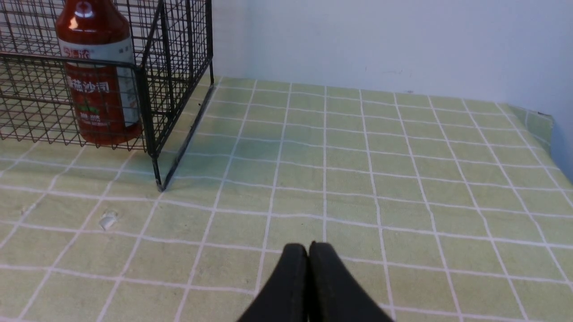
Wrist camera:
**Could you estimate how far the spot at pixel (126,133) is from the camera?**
I'd estimate 35.2cm.

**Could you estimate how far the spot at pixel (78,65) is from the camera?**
I'd estimate 30.5cm.

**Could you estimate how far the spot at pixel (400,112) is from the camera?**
I'd estimate 52.9cm.

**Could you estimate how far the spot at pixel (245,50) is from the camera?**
I'd estimate 55.4cm.

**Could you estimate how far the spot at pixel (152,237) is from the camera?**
I'd estimate 33.0cm.

